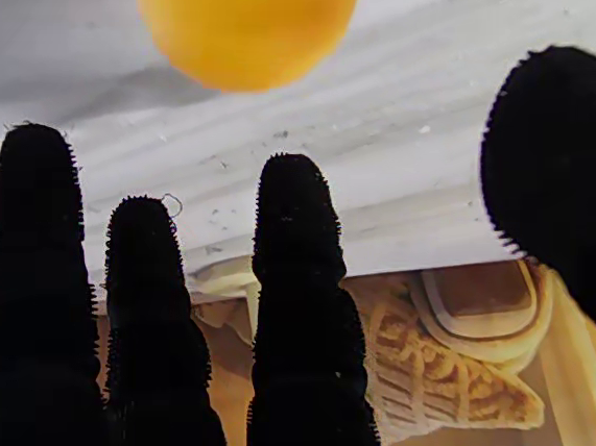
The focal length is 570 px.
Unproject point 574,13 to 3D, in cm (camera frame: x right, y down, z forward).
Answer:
(7.4, -5.9, 17.7)

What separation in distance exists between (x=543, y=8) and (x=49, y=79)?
0.137 m

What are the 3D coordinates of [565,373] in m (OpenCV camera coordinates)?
(0.242, 0.141, 0.615)

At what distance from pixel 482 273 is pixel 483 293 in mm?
21

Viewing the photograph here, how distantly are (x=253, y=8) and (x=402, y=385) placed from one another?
1.782 ft

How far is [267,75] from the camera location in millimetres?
107

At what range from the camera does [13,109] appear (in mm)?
161

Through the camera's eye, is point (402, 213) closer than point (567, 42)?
No

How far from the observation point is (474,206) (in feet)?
1.196

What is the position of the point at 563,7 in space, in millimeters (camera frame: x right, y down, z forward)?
(70, -59, 173)

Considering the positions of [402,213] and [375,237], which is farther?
[375,237]

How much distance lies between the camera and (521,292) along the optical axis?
63.9cm

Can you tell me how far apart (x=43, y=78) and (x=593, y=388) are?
0.605 metres

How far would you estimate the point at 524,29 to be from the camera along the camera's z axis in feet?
0.590

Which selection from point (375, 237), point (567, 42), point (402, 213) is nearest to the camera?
point (567, 42)

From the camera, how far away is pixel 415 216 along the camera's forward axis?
359 mm

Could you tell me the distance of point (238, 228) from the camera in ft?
1.078

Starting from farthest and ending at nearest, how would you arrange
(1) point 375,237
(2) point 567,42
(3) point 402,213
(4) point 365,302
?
1. (4) point 365,302
2. (1) point 375,237
3. (3) point 402,213
4. (2) point 567,42

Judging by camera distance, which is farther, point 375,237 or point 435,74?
point 375,237

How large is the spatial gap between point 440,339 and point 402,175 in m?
0.365

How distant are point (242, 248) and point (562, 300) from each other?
39.9cm

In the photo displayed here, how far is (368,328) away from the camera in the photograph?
24.02 inches

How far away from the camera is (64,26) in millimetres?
130
